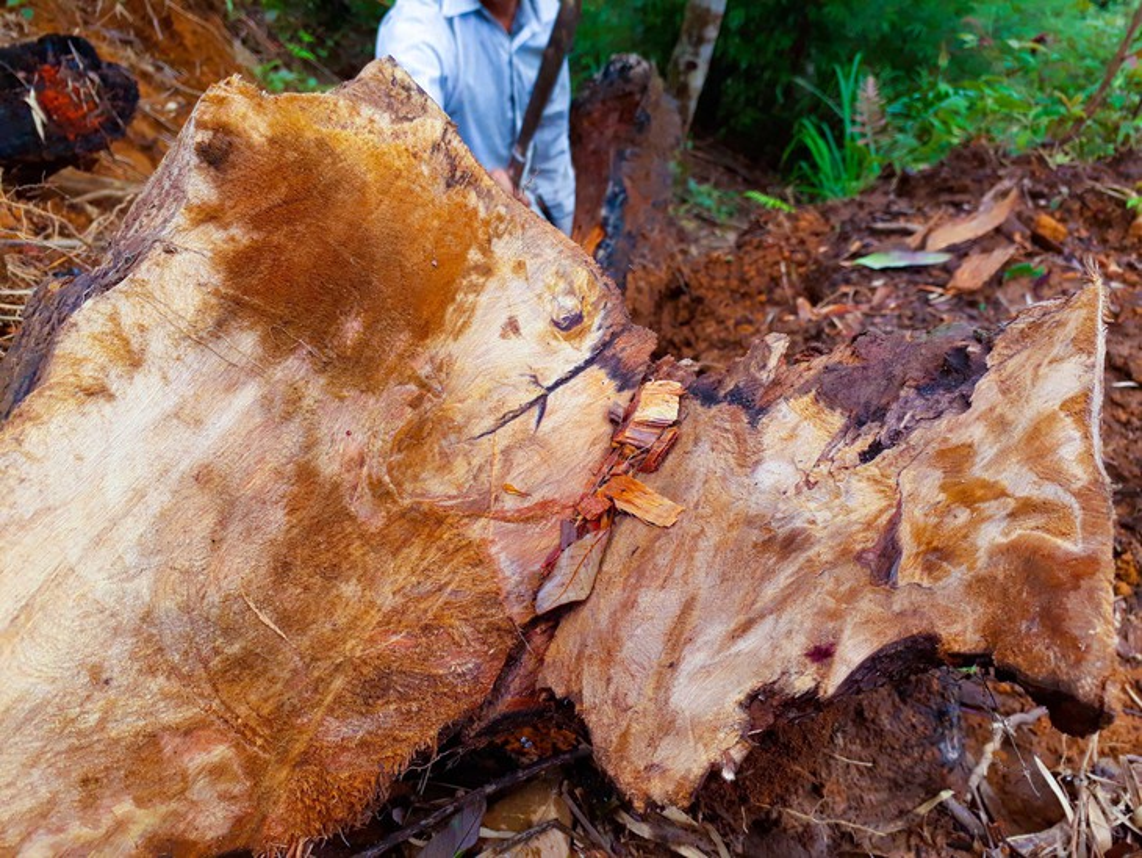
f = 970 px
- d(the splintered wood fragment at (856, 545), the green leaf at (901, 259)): 945 millimetres
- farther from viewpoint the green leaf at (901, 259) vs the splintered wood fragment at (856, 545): The green leaf
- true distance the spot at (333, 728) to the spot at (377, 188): 590 millimetres
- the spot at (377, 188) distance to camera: 1089 millimetres
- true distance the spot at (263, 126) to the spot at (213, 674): 576 millimetres
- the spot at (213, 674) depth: 983 millimetres
